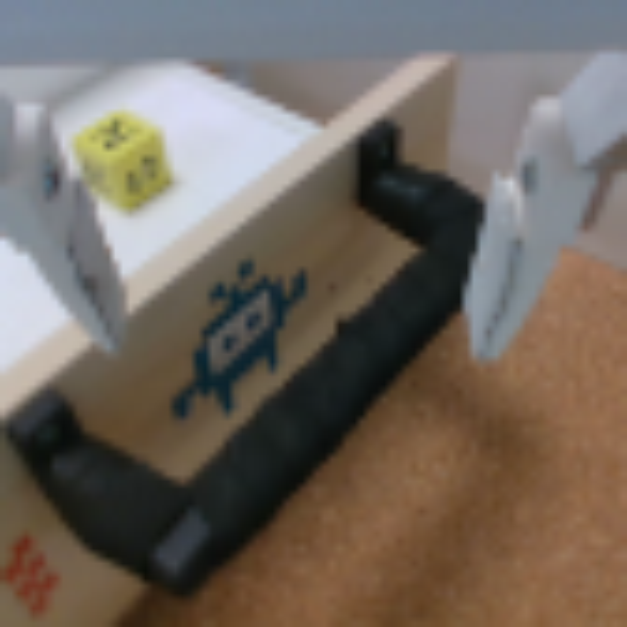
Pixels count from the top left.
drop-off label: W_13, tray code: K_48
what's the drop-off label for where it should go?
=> W_13
Depth ordering question: the spot at pixel [242, 533] in front of the spot at pixel [309, 205] relative to the camera? Format: JSON
=> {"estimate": true}
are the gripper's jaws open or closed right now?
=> the gripper is open, with its two jaws spread wide apart.
How far is the yellow cube located at [130, 160] from me, looking through this camera in meters? No need to be exact. Format: JSON
=> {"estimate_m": 0.46}
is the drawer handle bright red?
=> no, it's black
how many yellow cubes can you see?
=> just one
